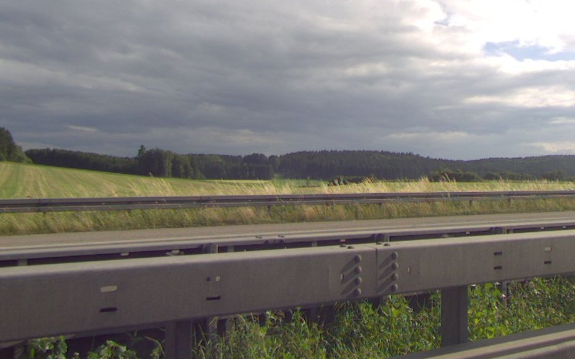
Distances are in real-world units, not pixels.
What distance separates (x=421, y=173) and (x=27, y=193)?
1271cm

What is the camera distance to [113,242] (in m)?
11.8

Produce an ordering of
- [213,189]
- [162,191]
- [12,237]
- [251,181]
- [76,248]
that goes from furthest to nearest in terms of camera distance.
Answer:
[251,181] > [213,189] > [162,191] > [12,237] > [76,248]

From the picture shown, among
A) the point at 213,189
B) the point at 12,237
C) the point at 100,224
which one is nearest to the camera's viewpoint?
the point at 12,237

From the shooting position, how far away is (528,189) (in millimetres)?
22915

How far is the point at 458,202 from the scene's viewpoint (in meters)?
21.1

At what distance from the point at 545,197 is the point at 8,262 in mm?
19654

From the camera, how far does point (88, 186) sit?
16323 millimetres

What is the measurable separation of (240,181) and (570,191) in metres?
14.1

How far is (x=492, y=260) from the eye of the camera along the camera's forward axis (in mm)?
10067

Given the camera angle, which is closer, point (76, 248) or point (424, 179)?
point (76, 248)

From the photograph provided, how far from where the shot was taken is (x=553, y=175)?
2391cm

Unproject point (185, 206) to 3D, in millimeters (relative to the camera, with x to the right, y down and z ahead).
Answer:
(-2714, 675, 16431)

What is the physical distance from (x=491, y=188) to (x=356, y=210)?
626 centimetres

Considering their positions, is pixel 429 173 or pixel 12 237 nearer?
pixel 12 237

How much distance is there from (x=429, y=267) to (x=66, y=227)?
28.7 ft

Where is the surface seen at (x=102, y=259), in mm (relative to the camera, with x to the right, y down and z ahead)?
(-2986, 1233, 10016)

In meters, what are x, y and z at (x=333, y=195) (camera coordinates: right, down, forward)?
(1.42, 0.47, 18.53)

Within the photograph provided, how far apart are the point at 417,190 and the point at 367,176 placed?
173 cm

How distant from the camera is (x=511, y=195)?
22.5m

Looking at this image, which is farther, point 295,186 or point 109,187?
point 295,186

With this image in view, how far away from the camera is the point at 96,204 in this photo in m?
15.2

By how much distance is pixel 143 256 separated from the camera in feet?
33.9
